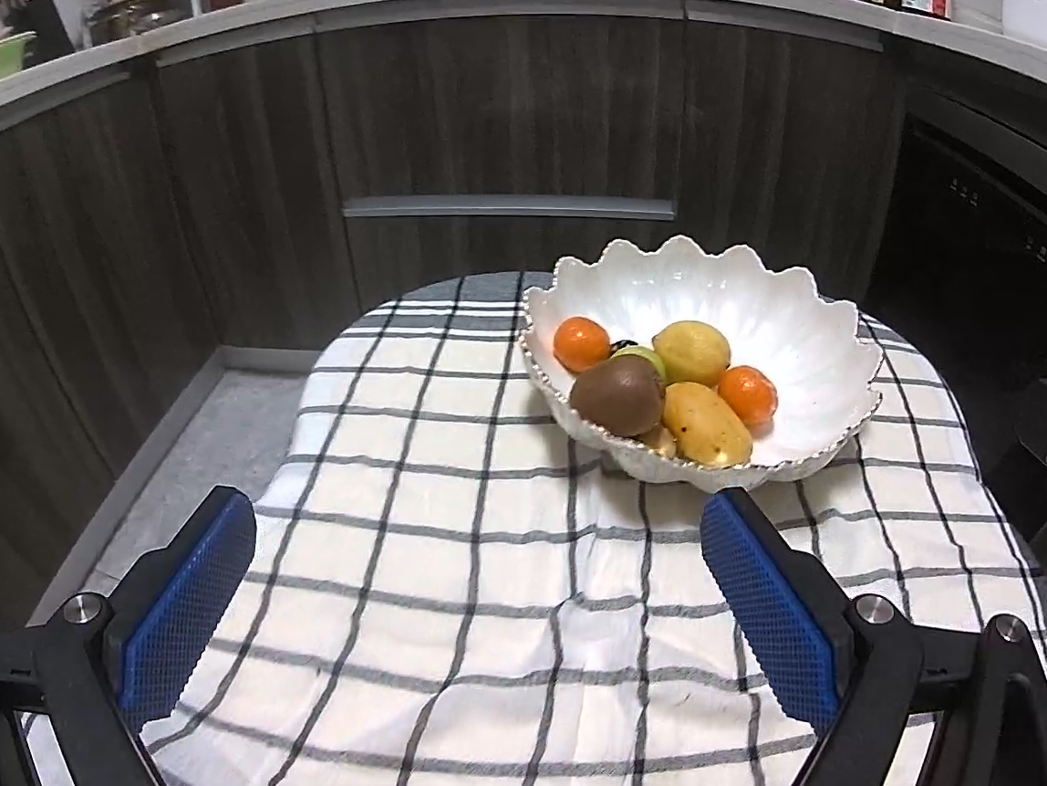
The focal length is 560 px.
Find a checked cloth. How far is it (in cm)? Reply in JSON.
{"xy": [485, 626], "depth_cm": 28.3}
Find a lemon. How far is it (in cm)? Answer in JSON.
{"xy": [689, 354], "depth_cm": 39.7}
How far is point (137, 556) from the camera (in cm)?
85.1
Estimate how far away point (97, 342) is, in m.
0.840
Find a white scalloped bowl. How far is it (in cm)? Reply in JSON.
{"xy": [803, 298], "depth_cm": 44.1}
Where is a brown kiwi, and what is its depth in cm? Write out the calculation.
Location: (616, 395)
Endpoints: (584, 372), (661, 415)
Apparent span = √((661 - 584)² + (415 - 372)²) = 88 px
Physical span ≈ 5.6 cm
Distance = focal length · physical span / apparent span = 560 · 5.6 / 88 = 35.6 cm
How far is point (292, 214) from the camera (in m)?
1.017
